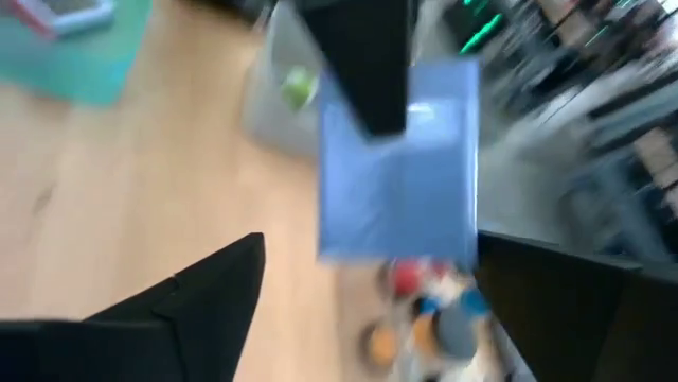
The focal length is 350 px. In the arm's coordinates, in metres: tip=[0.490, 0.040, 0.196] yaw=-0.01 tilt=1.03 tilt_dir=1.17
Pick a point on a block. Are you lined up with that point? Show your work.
Block: pixel (397, 169)
Where the gripper would land if lowered straight down: (371, 248)
Error right in the image ≈ -0.006 m, ignoring height (the point only appears right of the landing spot because of the viewpoint)
Error up in the image ≈ 0.015 m
Image right, in the arm's axes = (cos(yaw), sin(yaw)) = (cos(-0.01), sin(-0.01)) = (1.000, -0.010)
Image up, in the arm's axes = (-sin(yaw), cos(yaw)) = (0.010, 1.000)
Move = error right × image right + error up × image up = -0.006 × (1.000, -0.010) + 0.015 × (0.010, 1.000) = (-0.006, 0.015) m
Target = tip + move = (0.490, 0.040) + (-0.006, 0.015) = (0.484, 0.055) m
Length of the move = √((-0.006)² + 0.015²) = 0.016 m
Lined up (within 0.02 m)? 0.016 < 0.02, so yes
